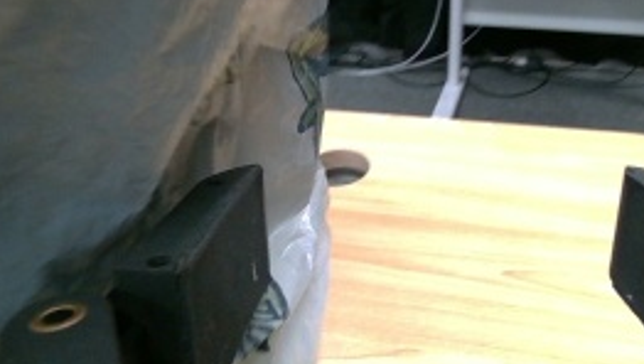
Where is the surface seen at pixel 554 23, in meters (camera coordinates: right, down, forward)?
(0.734, -0.503, 1.595)

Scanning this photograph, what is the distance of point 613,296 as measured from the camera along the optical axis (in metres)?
0.274

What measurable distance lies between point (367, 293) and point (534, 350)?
0.093 meters

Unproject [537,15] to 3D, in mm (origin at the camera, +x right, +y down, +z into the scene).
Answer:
(681, -528, 1605)

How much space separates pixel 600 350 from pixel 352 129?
0.863 feet

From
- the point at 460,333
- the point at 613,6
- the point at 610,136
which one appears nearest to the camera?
the point at 460,333

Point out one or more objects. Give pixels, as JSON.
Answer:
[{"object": "bag", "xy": [60, 52]}]

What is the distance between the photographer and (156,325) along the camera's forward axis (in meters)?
0.069

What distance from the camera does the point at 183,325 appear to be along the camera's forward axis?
0.068 metres

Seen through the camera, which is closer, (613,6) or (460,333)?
(460,333)

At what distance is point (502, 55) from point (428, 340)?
190.4cm

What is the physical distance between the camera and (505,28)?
191.9 centimetres

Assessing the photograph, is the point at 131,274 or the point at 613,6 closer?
the point at 131,274

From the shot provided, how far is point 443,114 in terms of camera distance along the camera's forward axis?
1634 mm

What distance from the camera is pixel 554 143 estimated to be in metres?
0.397

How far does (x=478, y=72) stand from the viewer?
1912mm

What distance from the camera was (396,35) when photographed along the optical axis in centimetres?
206.9

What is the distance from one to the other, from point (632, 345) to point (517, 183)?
0.463ft
